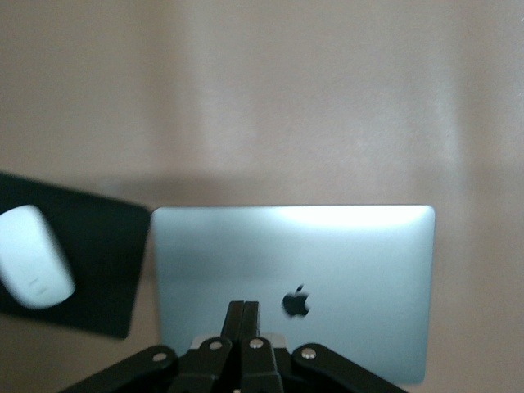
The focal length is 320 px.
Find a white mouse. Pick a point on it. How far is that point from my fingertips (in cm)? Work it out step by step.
Where the fingertips would meet: pixel (244, 319), depth ~ 16.4 cm
White mouse: pixel (33, 258), depth ~ 32.9 cm
Ahead = object depth - fingertip depth = 32.9 - 16.4 = 16.5 cm
Right of the fingertips ~ -23.2 cm
Down from the fingertips ~ -0.1 cm
Straight-line distance = sqrt(ahead**2 + right**2 + down**2) = sqrt(16.5**2 + (-23.2)**2 + (-0.1)**2) = 28.5 cm
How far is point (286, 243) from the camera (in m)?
0.345
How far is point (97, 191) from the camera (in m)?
0.341
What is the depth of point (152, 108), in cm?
33.0
